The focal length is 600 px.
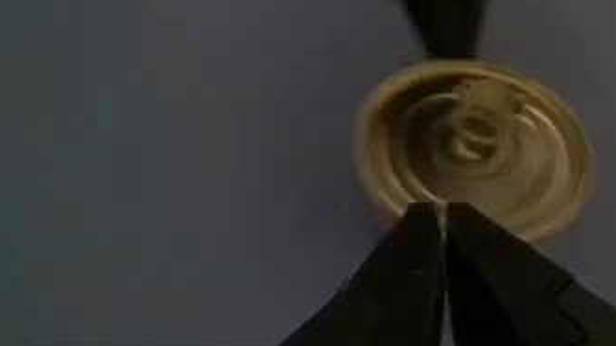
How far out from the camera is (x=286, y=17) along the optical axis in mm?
324

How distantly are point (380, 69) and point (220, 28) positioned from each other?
0.089 meters

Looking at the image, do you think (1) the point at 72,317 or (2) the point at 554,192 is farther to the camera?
(1) the point at 72,317

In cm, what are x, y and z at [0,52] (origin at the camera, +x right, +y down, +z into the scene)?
(-15.1, -6.1, 31.3)

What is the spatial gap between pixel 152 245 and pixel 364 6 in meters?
0.172

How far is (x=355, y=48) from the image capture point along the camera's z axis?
0.307 meters

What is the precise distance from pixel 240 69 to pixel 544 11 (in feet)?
0.566

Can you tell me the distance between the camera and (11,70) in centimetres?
30.6

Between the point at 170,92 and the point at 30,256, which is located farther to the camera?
the point at 170,92

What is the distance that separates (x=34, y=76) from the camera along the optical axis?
30.3 centimetres

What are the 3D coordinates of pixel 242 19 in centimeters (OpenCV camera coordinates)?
(-3.4, -8.3, 32.4)

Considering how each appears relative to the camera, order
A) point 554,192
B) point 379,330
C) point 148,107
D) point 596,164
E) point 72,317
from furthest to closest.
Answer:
point 148,107, point 596,164, point 72,317, point 554,192, point 379,330

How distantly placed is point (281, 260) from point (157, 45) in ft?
0.464

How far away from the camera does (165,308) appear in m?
0.230

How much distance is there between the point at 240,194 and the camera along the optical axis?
258mm

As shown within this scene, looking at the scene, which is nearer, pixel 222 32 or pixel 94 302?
pixel 94 302

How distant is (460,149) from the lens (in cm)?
21.8

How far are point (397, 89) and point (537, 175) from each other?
6.1 cm

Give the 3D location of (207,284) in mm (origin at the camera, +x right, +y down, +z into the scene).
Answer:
(-37, 41, 235)

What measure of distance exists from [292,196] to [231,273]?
1.62 inches

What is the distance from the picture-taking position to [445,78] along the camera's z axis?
225 mm

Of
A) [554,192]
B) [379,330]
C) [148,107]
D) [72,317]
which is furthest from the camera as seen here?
[148,107]

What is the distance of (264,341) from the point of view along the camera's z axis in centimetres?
22.1
